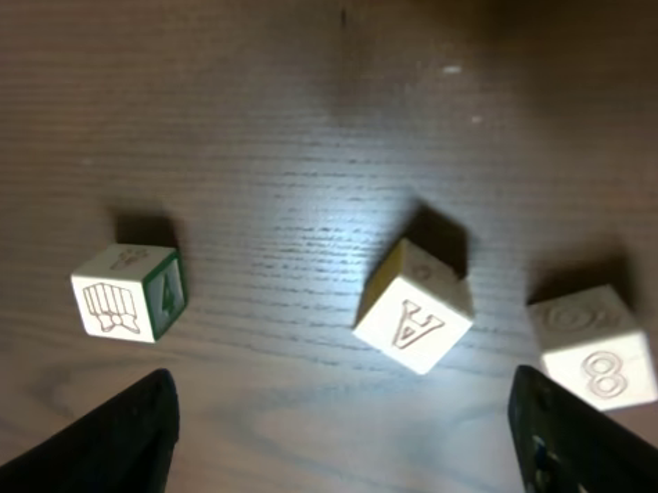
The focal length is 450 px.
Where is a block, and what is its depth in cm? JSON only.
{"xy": [128, 284], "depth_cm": 16.4}
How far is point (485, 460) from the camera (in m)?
0.209
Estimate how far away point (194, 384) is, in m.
0.221
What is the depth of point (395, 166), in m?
0.158
